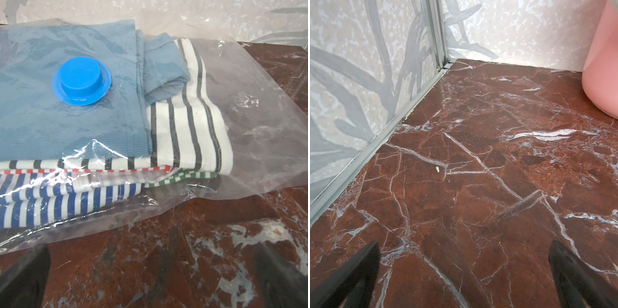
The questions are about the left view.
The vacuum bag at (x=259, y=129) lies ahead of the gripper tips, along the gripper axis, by 166 mm.
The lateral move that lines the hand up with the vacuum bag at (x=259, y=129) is 131 mm right.
